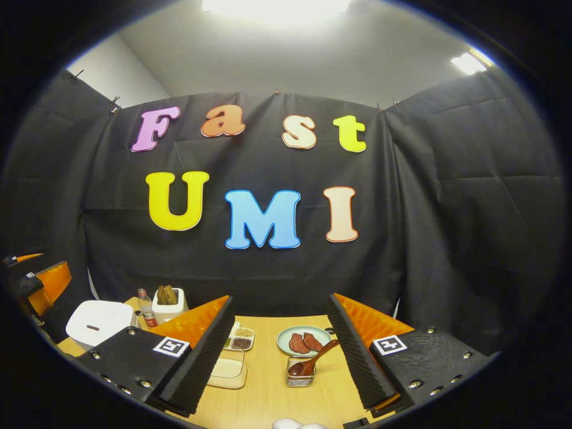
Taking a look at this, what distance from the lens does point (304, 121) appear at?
940 mm

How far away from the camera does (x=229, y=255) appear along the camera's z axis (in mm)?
839

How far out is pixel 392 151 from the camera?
0.97 metres

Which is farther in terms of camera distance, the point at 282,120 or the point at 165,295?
the point at 282,120

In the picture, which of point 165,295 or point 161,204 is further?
point 161,204

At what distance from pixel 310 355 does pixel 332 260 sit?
52.4cm

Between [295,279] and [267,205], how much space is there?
1.366 feet

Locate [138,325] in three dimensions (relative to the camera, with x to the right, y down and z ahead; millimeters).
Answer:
(-465, 397, 367)

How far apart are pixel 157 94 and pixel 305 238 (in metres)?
2.44

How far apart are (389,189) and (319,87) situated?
5.076ft

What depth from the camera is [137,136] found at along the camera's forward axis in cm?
75.1

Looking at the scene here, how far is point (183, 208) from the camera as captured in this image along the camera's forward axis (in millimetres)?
808

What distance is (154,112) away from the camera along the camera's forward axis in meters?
0.77

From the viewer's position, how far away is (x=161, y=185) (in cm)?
78.2

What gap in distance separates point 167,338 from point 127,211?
1.02m

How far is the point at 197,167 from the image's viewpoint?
826 millimetres

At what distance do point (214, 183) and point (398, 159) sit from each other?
3.305ft

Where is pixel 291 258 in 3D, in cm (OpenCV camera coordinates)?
(2.4, 23.3, 87.4)

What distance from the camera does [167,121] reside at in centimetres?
80.0

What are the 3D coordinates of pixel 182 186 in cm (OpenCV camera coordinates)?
(-48.7, -15.4, 81.0)
